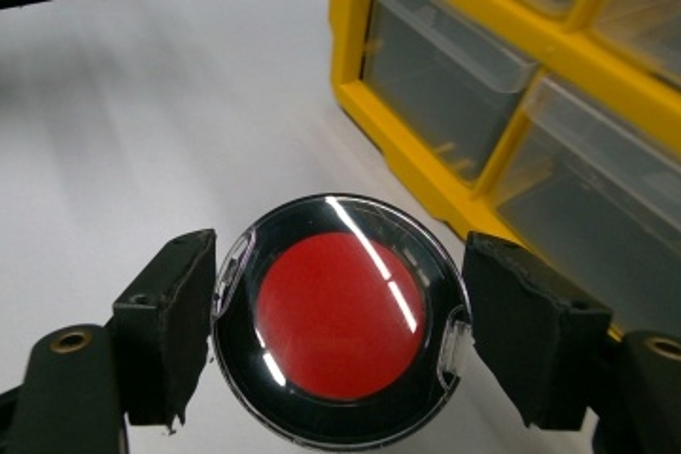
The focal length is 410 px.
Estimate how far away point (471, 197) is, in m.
0.227
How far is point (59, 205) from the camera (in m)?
0.256
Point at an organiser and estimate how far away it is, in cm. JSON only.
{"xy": [445, 72], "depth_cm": 21.8}
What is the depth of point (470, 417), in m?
0.184
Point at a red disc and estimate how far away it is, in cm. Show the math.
Location: (341, 320)
Edge pixels: (258, 315), (424, 315)
Apparent size = 424 - 258 = 166 px
Real size ≈ 3.4 cm
Distance from the camera = focal length · real size / apparent size = 410 · 3.4 / 166 = 8.4 cm
